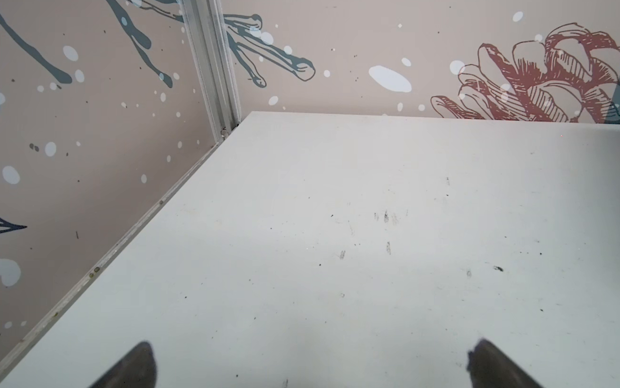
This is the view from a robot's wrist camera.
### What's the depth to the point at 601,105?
Approximately 40.9 cm.

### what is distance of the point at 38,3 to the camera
Approximately 27.2 cm.

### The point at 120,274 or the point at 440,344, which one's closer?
The point at 440,344.

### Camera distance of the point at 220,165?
Approximately 40.4 cm.

